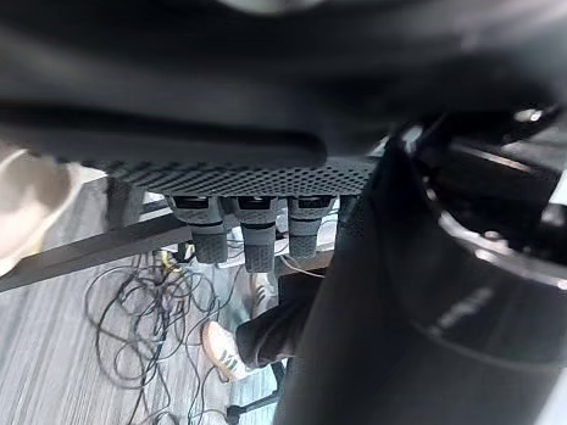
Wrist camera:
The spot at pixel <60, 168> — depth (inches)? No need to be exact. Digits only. 18
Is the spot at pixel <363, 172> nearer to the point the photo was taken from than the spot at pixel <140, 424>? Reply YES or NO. YES
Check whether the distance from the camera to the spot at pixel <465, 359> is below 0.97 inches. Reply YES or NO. NO
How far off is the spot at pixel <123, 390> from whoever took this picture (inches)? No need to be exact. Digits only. 32
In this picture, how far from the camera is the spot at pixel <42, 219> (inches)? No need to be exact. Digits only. 18
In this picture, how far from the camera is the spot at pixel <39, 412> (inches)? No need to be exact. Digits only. 26
